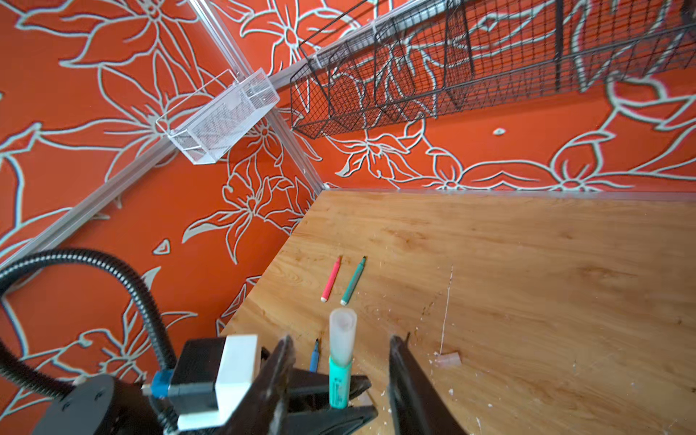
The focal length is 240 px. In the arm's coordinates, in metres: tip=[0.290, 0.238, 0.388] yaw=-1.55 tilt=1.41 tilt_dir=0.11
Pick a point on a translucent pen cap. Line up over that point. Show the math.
Translucent pen cap: at (343, 335)
Where the gripper would land: below the image
Error right in the image ≈ -0.015 m
Error up in the image ≈ 0.024 m
Image right, in the arm's axes = (cos(yaw), sin(yaw)) = (cos(-1.55), sin(-1.55)) = (0.021, -1.000)
Image up, in the arm's axes = (-sin(yaw), cos(yaw)) = (1.000, 0.021)
Move = error right × image right + error up × image up = -0.015 × (0.021, -1.000) + 0.024 × (1.000, 0.021) = (0.024, 0.016) m
Goal = tip + move = (0.290, 0.238) + (0.024, 0.016) = (0.314, 0.254) m
Distance to move = √(0.024² + 0.016²) = 0.029 m
Lined up to begin with (within 0.02 m)? 0.029 ≥ 0.02, so no
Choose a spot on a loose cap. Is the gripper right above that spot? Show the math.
Loose cap: at (448, 358)
Where the gripper would land: below the image
Error right in the image ≈ 0.006 m
Error up in the image ≈ 0.128 m
Image right, in the arm's axes = (cos(yaw), sin(yaw)) = (cos(-1.55), sin(-1.55)) = (0.021, -1.000)
Image up, in the arm's axes = (-sin(yaw), cos(yaw)) = (1.000, 0.021)
Move = error right × image right + error up × image up = 0.006 × (0.021, -1.000) + 0.128 × (1.000, 0.021) = (0.128, -0.003) m
Goal = tip + move = (0.290, 0.238) + (0.128, -0.003) = (0.418, 0.235) m
Distance to move = √(0.128² + (-0.003)²) = 0.128 m
Lined up (within 0.02 m)? 0.128 ≥ 0.02, so no
